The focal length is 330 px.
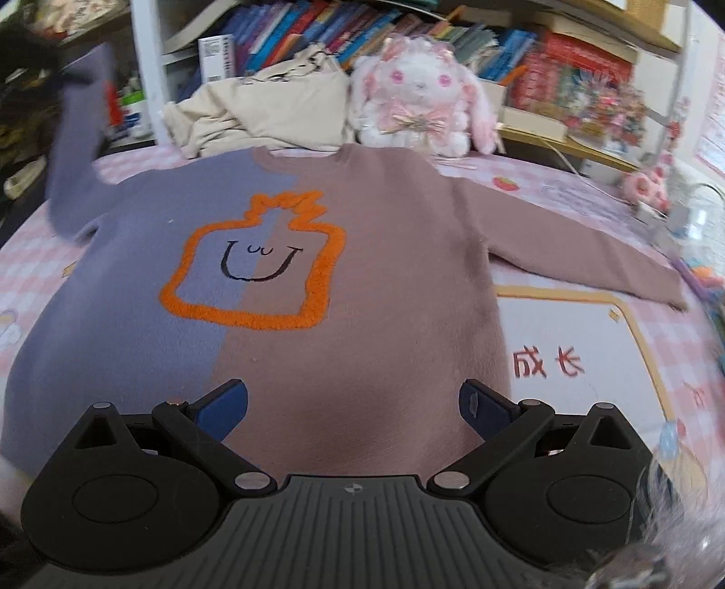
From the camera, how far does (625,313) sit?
0.245 m

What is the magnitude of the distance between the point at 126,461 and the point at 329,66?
0.562 meters

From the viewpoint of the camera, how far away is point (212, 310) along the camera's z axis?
233 millimetres

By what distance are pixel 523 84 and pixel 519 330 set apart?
1.550 ft

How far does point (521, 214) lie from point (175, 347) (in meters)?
0.363

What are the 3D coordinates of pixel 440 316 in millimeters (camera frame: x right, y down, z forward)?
(63, 11, 232)

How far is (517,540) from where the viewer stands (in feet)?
0.125

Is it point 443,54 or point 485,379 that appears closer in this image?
point 485,379

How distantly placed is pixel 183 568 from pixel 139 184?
1.460 ft

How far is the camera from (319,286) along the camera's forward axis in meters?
0.251

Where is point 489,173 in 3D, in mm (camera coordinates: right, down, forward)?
(194, -179, 420)

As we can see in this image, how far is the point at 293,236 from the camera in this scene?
11.57 inches

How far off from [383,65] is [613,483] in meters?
0.479

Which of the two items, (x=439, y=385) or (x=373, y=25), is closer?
(x=439, y=385)

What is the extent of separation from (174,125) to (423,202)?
42.3 cm

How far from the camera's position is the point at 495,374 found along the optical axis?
0.197 metres

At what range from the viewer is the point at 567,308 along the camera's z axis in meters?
0.248

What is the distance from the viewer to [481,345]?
0.698 ft

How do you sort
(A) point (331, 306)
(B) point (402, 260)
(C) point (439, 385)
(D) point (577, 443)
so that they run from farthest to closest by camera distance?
(B) point (402, 260)
(A) point (331, 306)
(C) point (439, 385)
(D) point (577, 443)

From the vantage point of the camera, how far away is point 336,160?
1.310 feet

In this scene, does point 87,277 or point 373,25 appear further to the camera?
point 373,25

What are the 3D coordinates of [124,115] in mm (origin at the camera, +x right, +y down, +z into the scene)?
(-472, -389, 509)

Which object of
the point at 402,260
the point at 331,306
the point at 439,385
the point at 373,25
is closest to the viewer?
the point at 439,385
